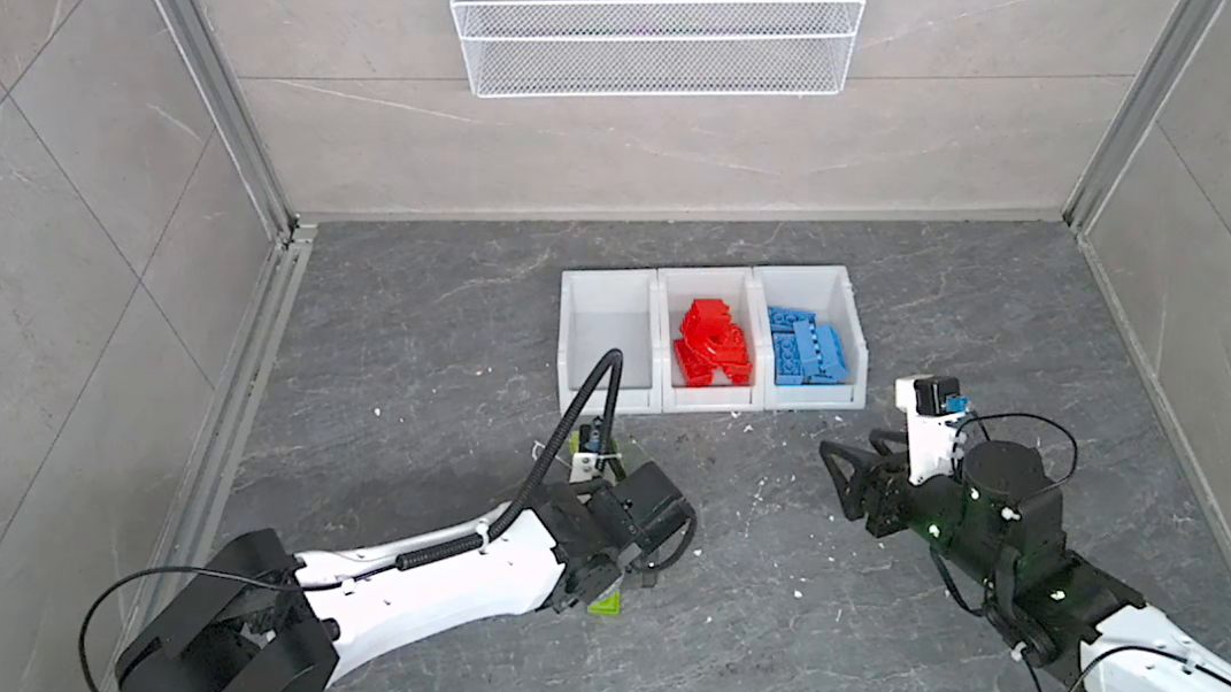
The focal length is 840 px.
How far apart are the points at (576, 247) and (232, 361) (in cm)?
49.4
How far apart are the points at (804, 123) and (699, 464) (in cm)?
48.7
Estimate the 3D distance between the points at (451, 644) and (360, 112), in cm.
68.1
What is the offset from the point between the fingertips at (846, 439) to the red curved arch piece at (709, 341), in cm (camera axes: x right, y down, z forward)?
-12.1, -8.6, 18.3
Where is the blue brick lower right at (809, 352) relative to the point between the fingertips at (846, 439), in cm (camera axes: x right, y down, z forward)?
0.0, -7.3, 18.3
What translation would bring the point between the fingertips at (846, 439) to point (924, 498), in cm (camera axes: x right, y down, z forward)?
4.1, 3.1, -10.9
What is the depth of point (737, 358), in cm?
102.4
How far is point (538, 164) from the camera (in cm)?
119.6
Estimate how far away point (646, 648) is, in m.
0.849
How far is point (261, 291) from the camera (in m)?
1.218
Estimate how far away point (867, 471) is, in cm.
73.1
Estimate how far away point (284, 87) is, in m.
1.095
